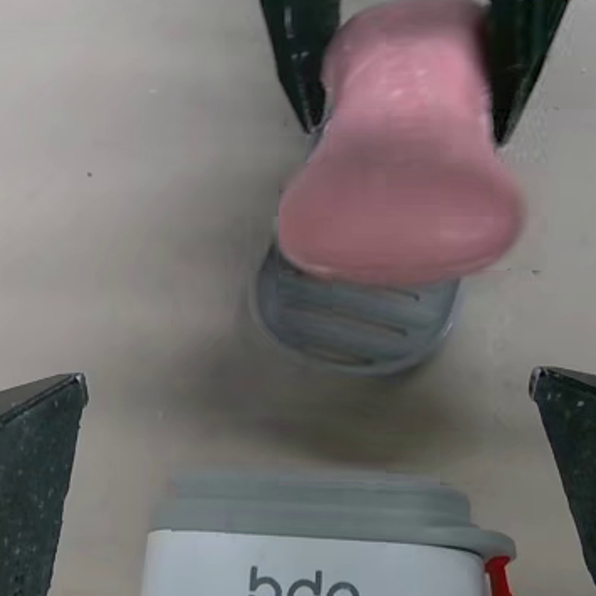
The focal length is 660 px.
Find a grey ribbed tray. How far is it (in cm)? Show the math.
Position in the image: (356, 306)
Edges: (254, 293), (444, 335)
Span in pixels = √((444 − 254)² + (335 − 293)²) = 195 px
True span ≈ 5.3 cm
Distance = focal length × true span ÷ span in pixels = 660 × 5.3 ÷ 195 = 17.9 cm
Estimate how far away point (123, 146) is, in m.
0.22
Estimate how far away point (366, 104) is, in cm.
12.4
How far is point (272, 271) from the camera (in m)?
0.18
